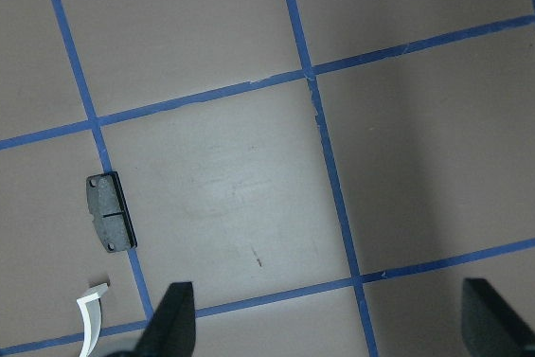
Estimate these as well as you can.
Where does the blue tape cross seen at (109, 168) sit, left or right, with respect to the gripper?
Left.
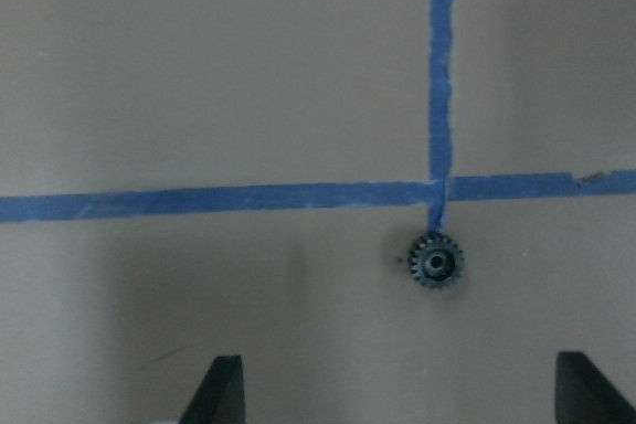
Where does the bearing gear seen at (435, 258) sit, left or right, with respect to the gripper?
Right.
